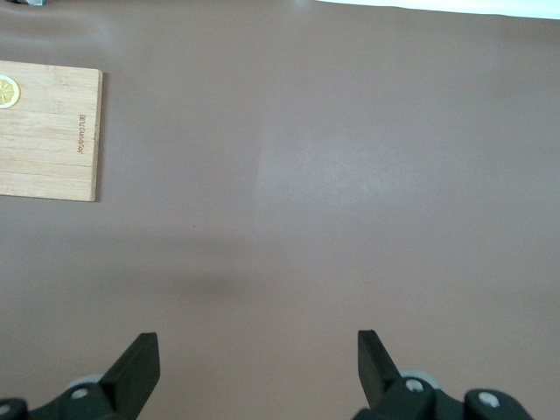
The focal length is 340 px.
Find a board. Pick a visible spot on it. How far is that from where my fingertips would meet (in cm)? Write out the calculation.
Where the fingertips would meet: pixel (259, 334), depth ≈ 16.4 cm
Board: pixel (49, 102), depth ≈ 60.0 cm
Forward = object depth - fingertip depth = 60.0 - 16.4 = 43.6 cm
Right of the fingertips ≈ -40.5 cm
Down from the fingertips ≈ -25.4 cm
Distance = √(forward² + right² + down²) = √(43.6² + (-40.5)² + (-25.4)²) = 64.7 cm
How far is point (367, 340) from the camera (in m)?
0.142
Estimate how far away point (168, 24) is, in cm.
61.6
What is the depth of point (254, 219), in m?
0.629
